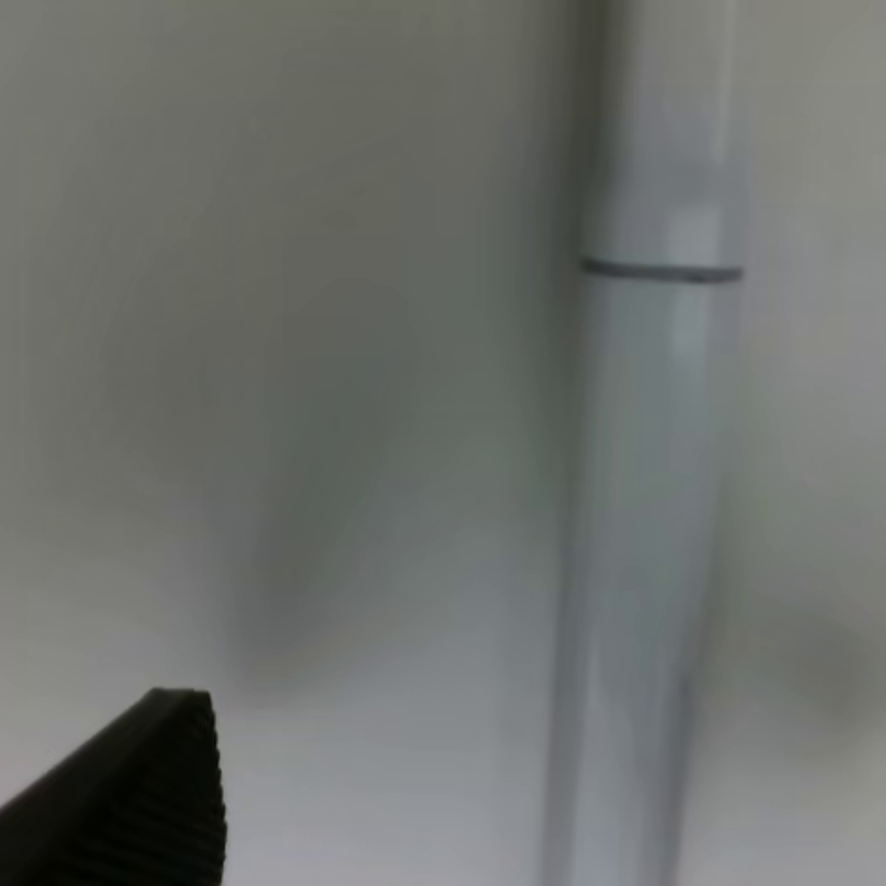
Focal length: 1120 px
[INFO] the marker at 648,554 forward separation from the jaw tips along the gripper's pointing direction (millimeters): 5
